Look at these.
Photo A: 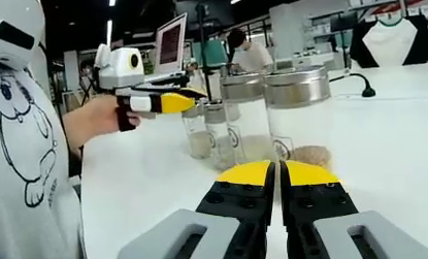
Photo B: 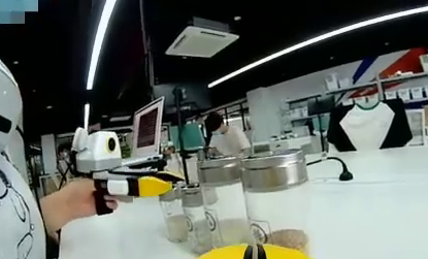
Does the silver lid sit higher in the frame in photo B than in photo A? no
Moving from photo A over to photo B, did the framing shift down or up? up
